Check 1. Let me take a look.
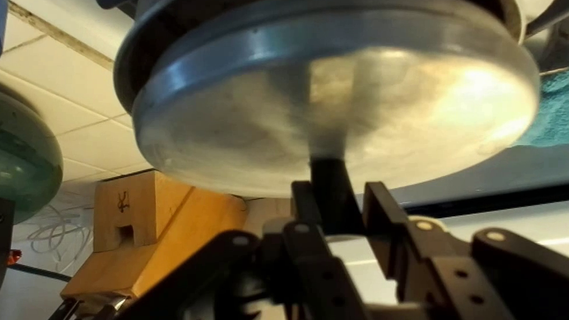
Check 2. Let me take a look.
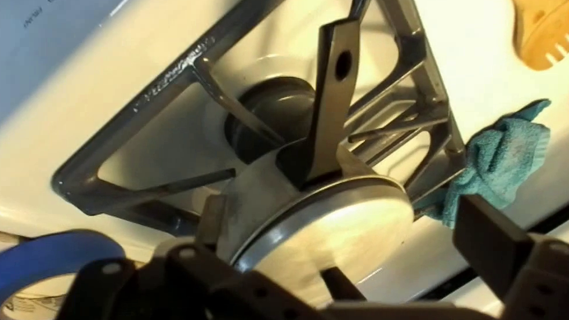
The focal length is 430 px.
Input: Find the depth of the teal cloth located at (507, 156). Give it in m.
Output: 0.488 metres
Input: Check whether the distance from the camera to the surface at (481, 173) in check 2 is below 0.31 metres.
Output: no
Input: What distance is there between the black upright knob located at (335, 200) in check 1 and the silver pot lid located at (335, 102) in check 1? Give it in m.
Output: 0.042 metres
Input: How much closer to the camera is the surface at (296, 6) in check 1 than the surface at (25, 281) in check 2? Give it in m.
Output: 0.173 metres
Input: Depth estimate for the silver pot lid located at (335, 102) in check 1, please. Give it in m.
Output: 0.127 metres
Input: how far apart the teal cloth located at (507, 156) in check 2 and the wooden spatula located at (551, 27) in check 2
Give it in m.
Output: 0.152 metres
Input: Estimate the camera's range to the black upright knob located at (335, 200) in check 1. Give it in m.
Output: 0.154 metres
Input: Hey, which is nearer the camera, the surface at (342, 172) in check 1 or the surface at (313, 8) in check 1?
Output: the surface at (313, 8) in check 1
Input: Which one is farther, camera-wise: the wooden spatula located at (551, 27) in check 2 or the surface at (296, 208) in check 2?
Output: the wooden spatula located at (551, 27) in check 2
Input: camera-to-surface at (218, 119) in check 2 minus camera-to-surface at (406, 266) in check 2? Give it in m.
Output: -0.318 metres
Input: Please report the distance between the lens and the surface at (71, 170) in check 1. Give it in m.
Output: 0.476 metres
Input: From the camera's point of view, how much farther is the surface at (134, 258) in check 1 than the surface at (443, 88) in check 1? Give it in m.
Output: 0.326 metres
